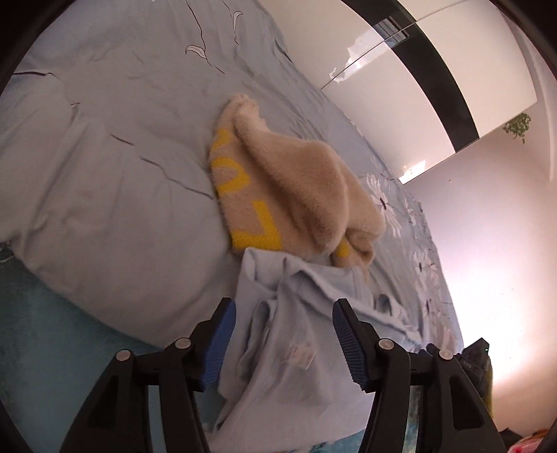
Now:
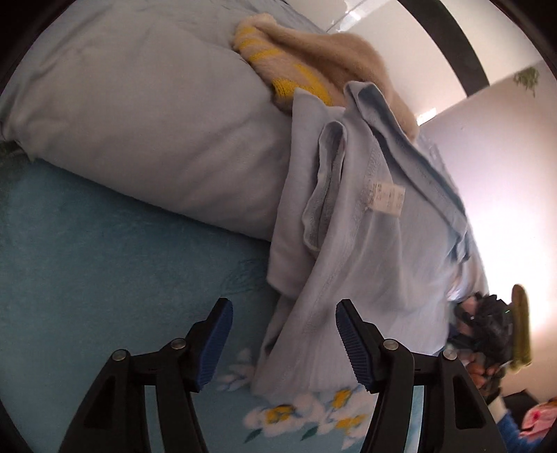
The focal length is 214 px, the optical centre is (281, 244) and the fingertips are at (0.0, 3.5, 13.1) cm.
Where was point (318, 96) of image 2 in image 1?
[268, 249]
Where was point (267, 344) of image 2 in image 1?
[218, 424]
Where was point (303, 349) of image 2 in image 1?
[238, 433]
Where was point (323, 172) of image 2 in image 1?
[253, 340]
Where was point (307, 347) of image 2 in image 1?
[241, 432]
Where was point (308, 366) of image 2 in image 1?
[242, 442]
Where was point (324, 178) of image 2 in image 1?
[254, 343]
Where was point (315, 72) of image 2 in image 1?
[273, 207]
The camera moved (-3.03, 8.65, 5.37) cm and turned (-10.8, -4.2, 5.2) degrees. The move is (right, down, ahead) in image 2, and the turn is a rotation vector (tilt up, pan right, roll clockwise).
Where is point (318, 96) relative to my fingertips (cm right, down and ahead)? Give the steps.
In image 1: (268, 249)
Lens distortion: too large to triangulate
Depth ~ 13.9 cm
Right of the camera ~ 3.0 cm
Down from the camera ~ -11.8 cm
Offset = (right, down, depth) - fingertips = (3.0, -11.8, 13.9) - (0.0, 3.5, 13.1) = (3.0, -15.3, 0.8) cm
Between the fingers? no
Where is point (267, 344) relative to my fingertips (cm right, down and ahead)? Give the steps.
In image 1: (218, 424)
Lens distortion: too large to triangulate
Depth ~ 12.0 cm
Right of the camera ~ -0.8 cm
Down from the camera ~ 6.1 cm
Offset = (right, down, depth) - fingertips = (-0.8, 6.1, 12.0) - (0.0, 3.5, 13.1) = (-0.8, 2.6, -1.1) cm
Between the fingers? no
